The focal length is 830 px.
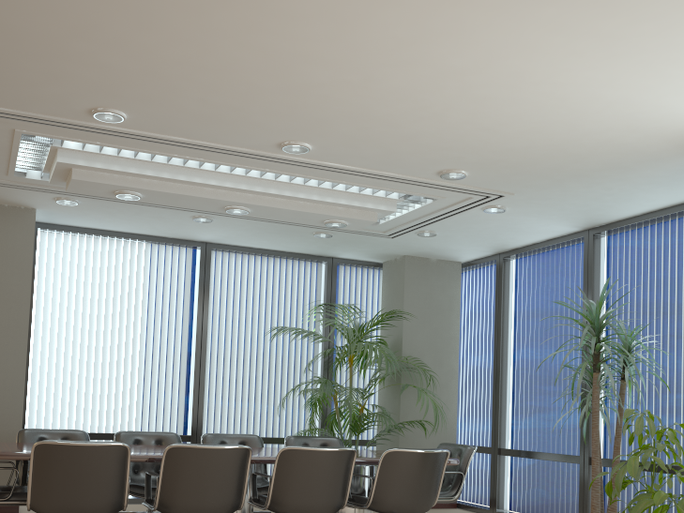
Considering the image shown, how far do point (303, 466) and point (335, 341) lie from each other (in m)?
4.43

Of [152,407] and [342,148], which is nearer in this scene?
[342,148]

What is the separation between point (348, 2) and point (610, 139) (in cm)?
252

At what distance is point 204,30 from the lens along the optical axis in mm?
4388

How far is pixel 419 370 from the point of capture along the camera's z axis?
9.78 metres

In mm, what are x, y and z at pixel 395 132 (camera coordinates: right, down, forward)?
(364, -836, 5804)

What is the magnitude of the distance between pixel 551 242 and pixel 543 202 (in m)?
1.56

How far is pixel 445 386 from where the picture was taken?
1003 cm

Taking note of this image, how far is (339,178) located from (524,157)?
1549mm

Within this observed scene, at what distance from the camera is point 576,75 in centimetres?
477

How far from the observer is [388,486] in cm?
638

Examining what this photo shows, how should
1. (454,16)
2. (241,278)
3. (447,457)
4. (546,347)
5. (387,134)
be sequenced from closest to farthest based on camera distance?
(454,16) → (387,134) → (447,457) → (546,347) → (241,278)

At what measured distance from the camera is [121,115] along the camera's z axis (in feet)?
18.4

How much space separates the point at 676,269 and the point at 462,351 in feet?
11.8

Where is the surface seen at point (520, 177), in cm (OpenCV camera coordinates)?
(142, -62, 674)

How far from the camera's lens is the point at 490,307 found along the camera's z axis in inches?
396

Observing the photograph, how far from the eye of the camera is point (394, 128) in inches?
225

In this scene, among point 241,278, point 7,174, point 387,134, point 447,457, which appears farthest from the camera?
point 241,278

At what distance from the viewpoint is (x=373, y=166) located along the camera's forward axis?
6584mm

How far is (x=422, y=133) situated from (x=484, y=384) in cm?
494

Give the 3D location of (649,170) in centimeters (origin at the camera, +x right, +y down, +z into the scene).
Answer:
(233, -64, 643)

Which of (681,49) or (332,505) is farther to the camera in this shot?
(332,505)

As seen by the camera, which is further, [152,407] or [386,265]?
[386,265]
